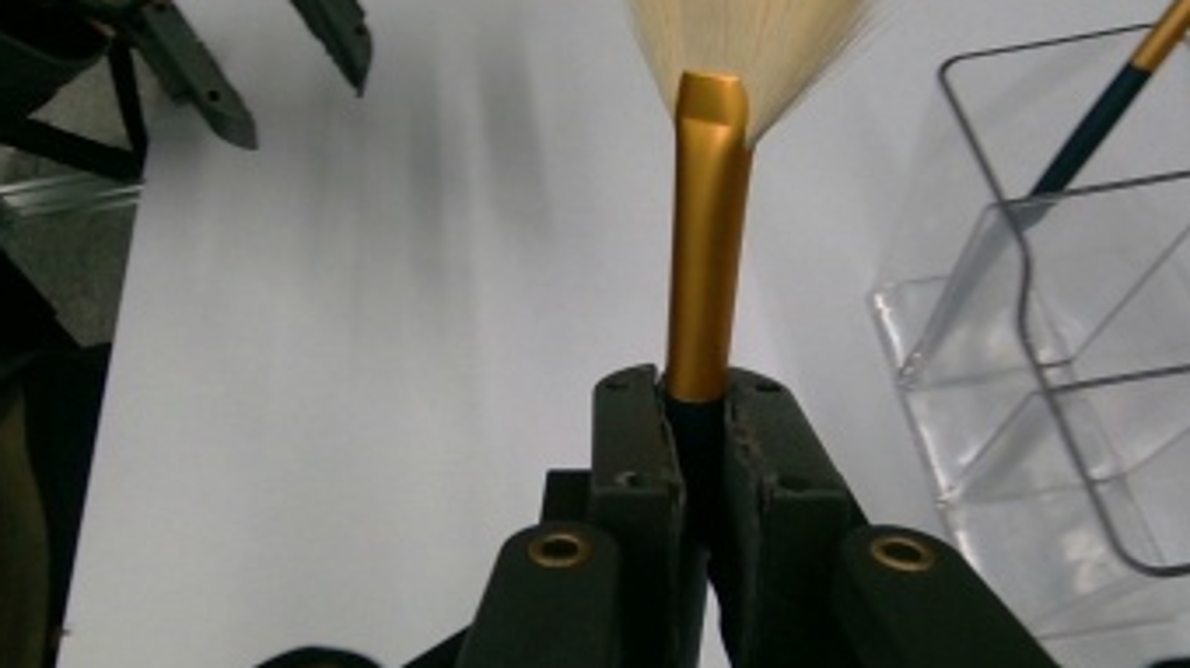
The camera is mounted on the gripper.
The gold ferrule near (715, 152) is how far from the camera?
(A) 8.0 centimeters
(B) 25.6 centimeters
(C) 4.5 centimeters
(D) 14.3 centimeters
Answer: (A)
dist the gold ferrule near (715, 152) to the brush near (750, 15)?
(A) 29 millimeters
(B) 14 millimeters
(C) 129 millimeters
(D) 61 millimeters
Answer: (B)
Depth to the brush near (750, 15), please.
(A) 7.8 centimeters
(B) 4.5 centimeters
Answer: (A)
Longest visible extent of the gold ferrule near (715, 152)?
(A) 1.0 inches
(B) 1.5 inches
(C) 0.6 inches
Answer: (B)
